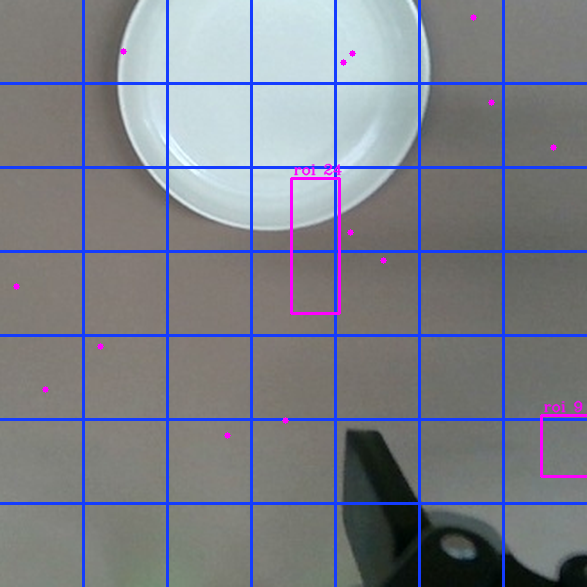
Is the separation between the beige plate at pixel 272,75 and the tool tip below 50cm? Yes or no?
Yes
